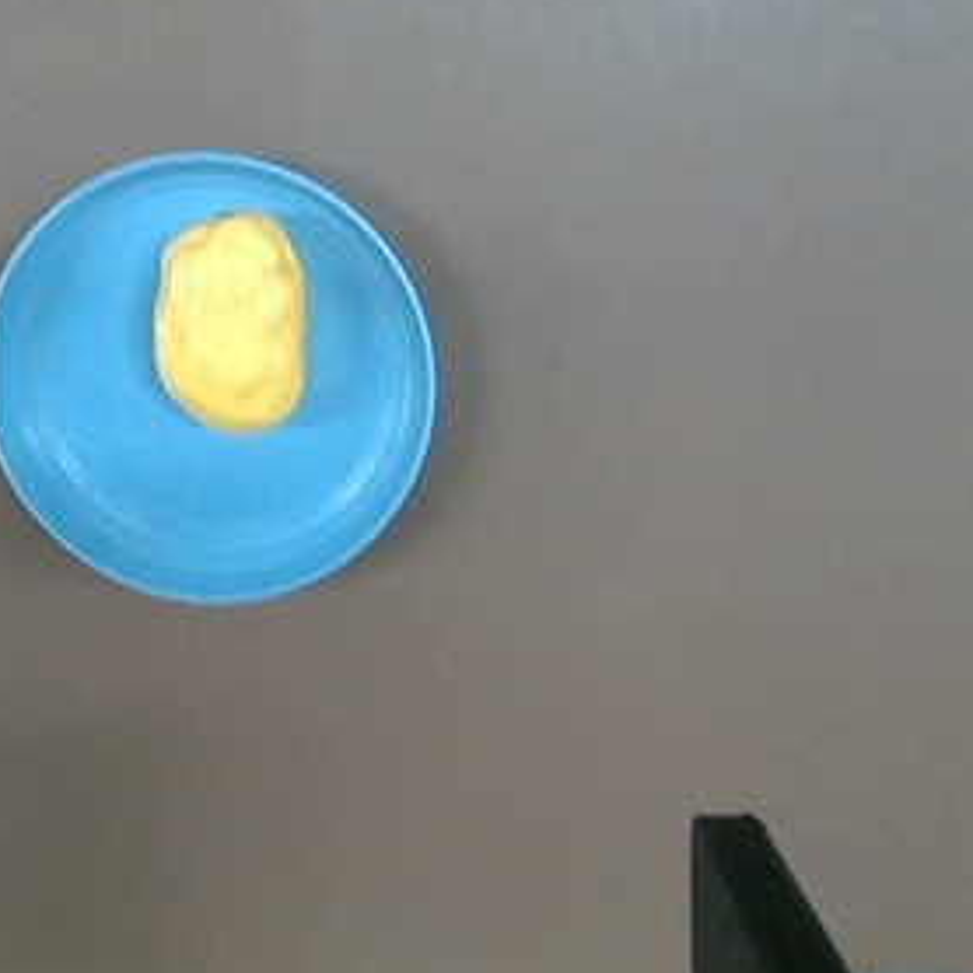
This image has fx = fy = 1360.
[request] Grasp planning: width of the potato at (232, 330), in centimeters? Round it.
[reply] 6 centimeters
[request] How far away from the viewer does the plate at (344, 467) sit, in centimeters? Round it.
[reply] 60 centimeters
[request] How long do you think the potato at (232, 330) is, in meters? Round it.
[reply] 0.09 meters
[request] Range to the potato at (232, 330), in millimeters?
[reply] 543 millimeters
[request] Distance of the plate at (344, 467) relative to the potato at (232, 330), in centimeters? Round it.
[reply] 9 centimeters
